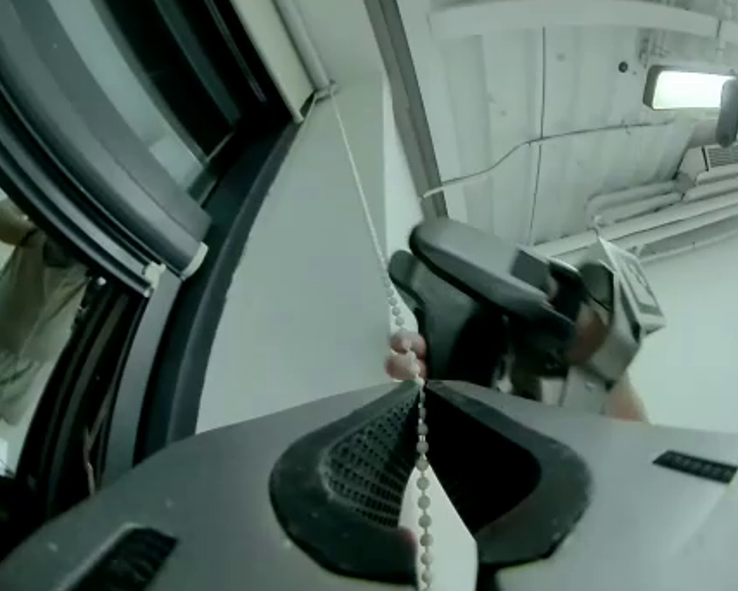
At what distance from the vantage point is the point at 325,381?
9.22 inches

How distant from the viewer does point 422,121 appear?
102.3 centimetres

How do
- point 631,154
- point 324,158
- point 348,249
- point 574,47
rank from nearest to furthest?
point 348,249 < point 324,158 < point 574,47 < point 631,154

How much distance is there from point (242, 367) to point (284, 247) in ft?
0.528

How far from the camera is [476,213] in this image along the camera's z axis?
151.2 centimetres

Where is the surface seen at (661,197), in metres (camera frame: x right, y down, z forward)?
(1.935, -0.597, 0.996)

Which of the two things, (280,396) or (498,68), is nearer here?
(280,396)

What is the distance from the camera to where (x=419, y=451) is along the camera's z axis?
10.6 centimetres

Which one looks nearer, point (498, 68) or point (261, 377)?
point (261, 377)

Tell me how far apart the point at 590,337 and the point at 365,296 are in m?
0.195

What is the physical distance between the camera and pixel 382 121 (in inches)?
17.48

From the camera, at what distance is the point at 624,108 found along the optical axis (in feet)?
2.401

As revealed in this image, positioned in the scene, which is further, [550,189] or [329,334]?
[550,189]

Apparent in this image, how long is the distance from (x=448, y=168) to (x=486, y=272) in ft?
3.613

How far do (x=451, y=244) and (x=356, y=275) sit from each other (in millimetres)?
161

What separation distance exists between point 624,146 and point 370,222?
5.810ft

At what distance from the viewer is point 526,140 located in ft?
3.381

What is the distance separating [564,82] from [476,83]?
1.458ft

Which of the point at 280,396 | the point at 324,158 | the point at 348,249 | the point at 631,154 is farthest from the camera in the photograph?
the point at 631,154

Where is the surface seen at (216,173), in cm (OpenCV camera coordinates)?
(-35.9, -26.4, 53.6)

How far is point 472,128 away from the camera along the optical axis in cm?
102.4

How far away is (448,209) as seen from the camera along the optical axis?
1.243 metres

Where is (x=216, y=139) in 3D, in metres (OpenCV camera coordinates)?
(-0.483, -0.450, 0.677)
